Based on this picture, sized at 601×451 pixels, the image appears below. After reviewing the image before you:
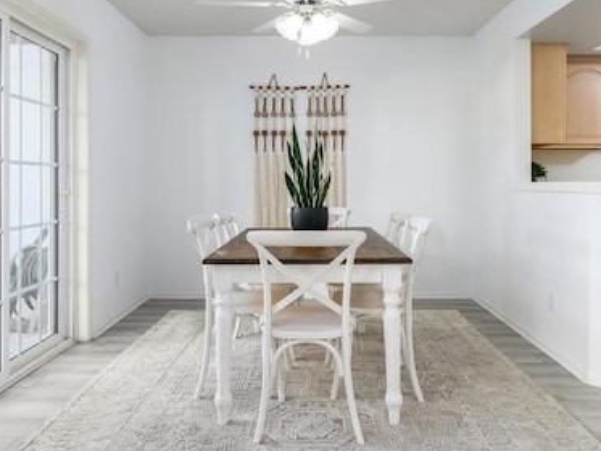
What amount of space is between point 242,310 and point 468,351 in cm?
161

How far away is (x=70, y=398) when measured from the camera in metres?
2.90

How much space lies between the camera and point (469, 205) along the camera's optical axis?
16.4 feet

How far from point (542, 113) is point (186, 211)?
3.28 m

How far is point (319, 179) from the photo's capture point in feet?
10.4

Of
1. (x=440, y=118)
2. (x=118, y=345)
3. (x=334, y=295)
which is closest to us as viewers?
(x=334, y=295)

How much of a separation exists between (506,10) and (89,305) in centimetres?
384

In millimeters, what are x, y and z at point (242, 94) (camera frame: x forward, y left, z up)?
(5067, 538, 1246)

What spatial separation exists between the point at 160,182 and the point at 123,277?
102 cm

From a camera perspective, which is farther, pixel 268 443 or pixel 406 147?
pixel 406 147

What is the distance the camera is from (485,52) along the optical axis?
460cm

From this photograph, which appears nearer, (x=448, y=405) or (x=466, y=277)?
(x=448, y=405)

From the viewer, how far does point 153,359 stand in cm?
345

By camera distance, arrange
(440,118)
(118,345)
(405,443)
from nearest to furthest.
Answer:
1. (405,443)
2. (118,345)
3. (440,118)

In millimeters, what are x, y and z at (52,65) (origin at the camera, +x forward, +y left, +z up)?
(3681, 1655, 1083)

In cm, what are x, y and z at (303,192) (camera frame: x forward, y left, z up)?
(319, -3, 20)

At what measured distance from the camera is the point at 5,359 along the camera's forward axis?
309 cm

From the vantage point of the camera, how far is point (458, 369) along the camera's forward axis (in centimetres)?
314

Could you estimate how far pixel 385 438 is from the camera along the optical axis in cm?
232

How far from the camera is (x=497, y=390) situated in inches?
111

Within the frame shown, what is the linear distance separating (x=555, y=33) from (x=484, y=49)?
0.90 m

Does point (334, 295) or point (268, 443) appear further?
point (334, 295)

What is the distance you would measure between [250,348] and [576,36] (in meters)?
3.30
